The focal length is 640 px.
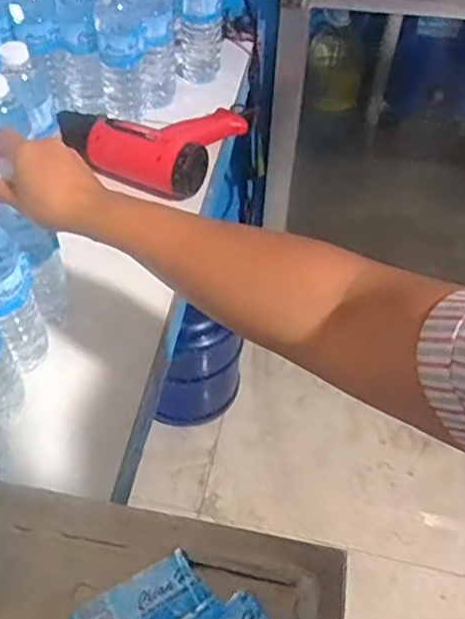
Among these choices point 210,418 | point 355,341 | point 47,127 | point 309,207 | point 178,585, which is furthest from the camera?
point 309,207

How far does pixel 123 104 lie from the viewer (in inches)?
34.98

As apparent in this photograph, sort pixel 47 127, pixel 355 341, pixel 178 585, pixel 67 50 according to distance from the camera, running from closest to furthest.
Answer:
pixel 355 341
pixel 178 585
pixel 47 127
pixel 67 50

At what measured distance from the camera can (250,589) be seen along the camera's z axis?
0.514 meters

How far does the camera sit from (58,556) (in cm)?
52.0

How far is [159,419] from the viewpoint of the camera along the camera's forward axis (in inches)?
58.13

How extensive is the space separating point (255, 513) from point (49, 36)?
1.028m

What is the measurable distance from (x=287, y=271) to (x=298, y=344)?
0.050 m

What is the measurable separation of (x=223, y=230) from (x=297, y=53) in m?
0.742

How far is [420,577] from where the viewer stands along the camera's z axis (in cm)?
135.8

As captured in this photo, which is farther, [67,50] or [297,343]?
[67,50]

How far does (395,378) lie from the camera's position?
374 millimetres

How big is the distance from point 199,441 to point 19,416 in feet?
3.015

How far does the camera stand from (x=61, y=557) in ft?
1.704

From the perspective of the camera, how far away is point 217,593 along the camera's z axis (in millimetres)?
511

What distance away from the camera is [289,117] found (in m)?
1.211

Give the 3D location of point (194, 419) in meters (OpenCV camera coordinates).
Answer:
(-0.091, 0.255, 1.490)

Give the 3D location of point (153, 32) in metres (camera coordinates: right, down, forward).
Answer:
(-0.107, -0.375, 0.844)

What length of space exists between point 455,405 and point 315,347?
111 mm

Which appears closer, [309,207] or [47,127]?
[47,127]

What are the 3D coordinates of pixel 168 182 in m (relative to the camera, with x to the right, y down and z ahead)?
(-0.081, -0.161, 0.794)

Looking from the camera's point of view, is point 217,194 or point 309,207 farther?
point 309,207

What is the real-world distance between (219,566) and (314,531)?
0.931 metres
